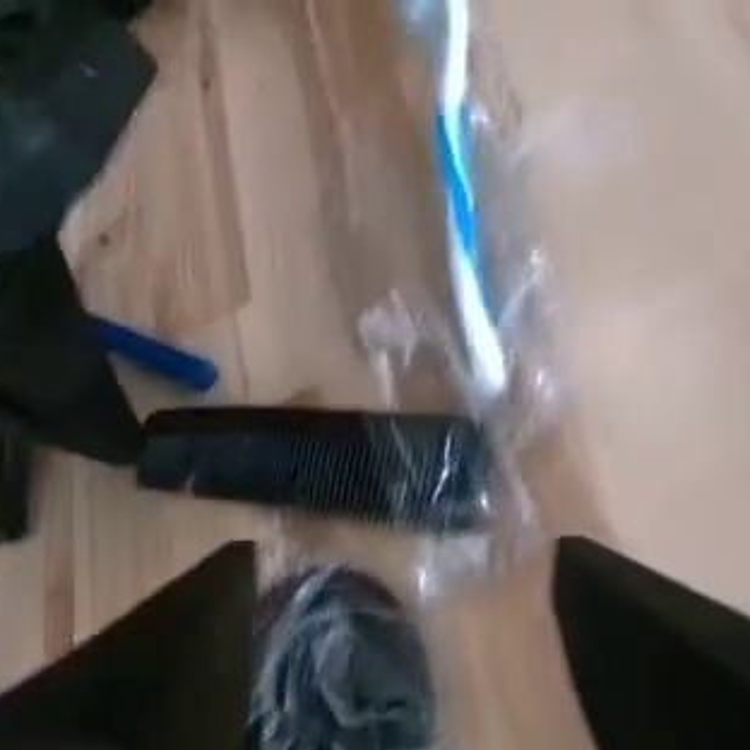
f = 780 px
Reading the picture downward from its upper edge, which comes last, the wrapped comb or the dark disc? the dark disc
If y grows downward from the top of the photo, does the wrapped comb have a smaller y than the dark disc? yes
